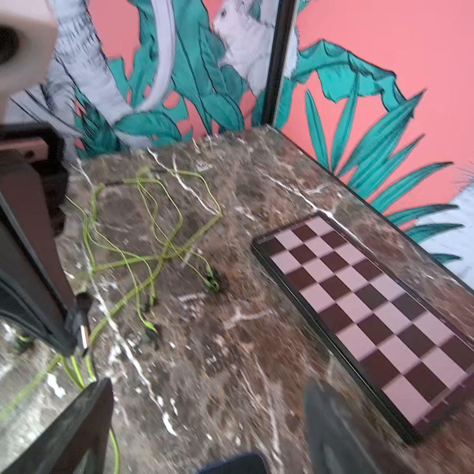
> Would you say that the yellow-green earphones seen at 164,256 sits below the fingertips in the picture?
No.
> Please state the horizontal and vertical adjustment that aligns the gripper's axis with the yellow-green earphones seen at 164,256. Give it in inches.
It's 2.7 in left and 4.7 in down.
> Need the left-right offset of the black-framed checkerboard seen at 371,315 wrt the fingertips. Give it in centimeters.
20.5 cm right.
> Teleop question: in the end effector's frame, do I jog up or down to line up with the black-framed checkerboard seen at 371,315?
You'd move down.
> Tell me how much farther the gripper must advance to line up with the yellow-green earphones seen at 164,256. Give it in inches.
It's 12.1 in.
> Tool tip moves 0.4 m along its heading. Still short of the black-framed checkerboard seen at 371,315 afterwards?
no
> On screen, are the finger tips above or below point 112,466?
The finger tips appear above point 112,466 in the picture.
